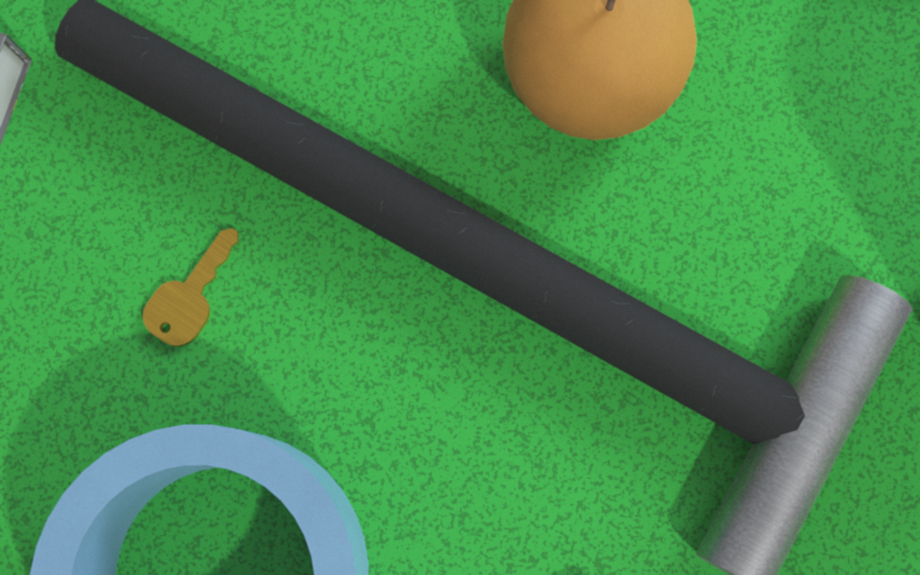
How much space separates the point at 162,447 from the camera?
36.6cm

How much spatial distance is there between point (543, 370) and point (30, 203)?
0.652ft

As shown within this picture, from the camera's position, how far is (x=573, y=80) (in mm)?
380

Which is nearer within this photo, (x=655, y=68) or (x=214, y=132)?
(x=655, y=68)

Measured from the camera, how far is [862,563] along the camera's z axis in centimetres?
40.5

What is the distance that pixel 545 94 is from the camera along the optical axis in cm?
38.8

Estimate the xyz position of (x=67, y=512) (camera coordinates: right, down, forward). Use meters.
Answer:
(-0.123, 0.070, 0.362)

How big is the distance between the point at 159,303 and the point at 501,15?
0.17m

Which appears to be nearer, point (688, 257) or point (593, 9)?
point (593, 9)

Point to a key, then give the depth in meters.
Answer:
(187,297), 0.419 meters

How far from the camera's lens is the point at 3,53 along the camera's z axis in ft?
1.37

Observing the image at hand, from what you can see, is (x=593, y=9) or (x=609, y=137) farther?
(x=609, y=137)

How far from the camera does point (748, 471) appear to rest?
39.2cm

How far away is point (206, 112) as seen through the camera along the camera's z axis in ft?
1.34

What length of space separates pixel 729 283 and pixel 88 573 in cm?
24.2

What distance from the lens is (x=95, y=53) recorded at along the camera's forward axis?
41.3 cm

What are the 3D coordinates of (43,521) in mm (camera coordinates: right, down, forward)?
(-147, 83, 409)

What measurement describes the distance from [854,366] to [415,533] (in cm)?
16.1
